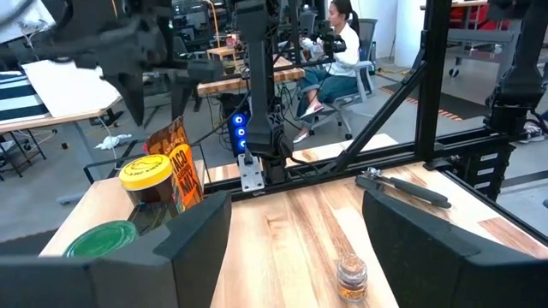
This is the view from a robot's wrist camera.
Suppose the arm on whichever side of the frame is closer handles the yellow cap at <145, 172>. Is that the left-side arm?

yes

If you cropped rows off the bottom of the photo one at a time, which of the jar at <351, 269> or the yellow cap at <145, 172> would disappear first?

the jar

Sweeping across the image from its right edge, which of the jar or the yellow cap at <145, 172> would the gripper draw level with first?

the jar

